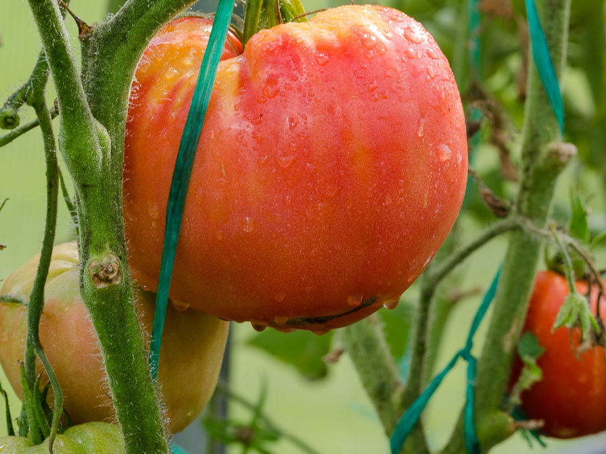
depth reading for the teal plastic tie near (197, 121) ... 33.1 cm
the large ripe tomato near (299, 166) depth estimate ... 33.3 cm
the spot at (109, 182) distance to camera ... 33.0 cm
